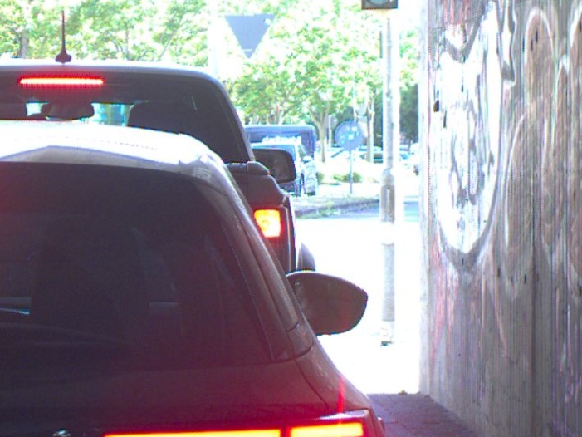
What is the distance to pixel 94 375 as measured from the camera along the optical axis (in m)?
4.39

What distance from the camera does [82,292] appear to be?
15.9ft

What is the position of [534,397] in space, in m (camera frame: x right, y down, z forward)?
(1.07, 0.78, 12.61)

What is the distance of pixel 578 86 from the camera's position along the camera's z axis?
11.4 meters

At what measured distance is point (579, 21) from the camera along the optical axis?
37.6 ft

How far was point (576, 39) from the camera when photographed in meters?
11.5

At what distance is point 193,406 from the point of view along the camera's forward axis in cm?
447

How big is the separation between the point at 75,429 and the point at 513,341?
9.05 m

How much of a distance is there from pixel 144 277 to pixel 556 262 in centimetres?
743

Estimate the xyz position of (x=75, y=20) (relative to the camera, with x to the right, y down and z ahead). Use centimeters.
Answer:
(-596, -546, 7863)

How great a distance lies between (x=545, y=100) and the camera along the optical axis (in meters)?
12.3

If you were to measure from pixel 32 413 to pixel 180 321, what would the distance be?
0.38 metres

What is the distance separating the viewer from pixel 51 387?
175 inches

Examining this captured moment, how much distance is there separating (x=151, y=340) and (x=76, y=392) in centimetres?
15

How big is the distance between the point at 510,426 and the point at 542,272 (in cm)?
122

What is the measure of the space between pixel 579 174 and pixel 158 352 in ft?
22.9

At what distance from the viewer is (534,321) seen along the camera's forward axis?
12681mm

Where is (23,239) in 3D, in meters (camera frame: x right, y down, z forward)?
(-0.44, 0.04, 4.71)
